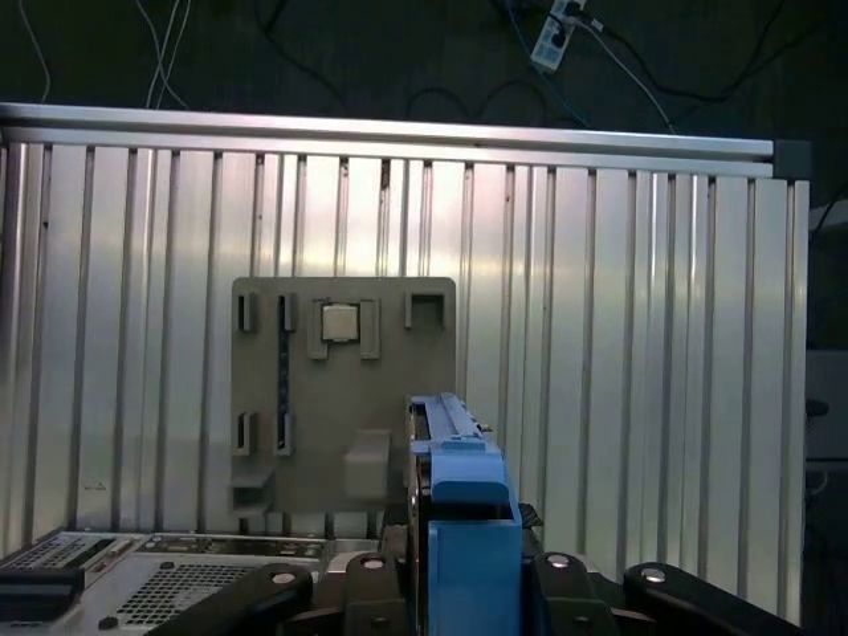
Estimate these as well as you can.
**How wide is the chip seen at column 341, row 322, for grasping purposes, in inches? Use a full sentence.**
To grasp the chip seen at column 341, row 322, the gripper must open about 1.3 inches.

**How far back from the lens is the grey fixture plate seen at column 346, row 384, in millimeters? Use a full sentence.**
Along the camera's viewing axis, the grey fixture plate seen at column 346, row 384 is 487 millimeters out.

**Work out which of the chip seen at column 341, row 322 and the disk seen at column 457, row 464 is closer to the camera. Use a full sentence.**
Comparing the chip seen at column 341, row 322 with the disk seen at column 457, row 464, the nearer to the camera is the disk.

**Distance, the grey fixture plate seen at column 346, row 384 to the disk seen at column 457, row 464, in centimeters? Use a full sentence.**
The estimated distance from the disk seen at column 457, row 464 to the grey fixture plate seen at column 346, row 384 is 37.4 centimeters.

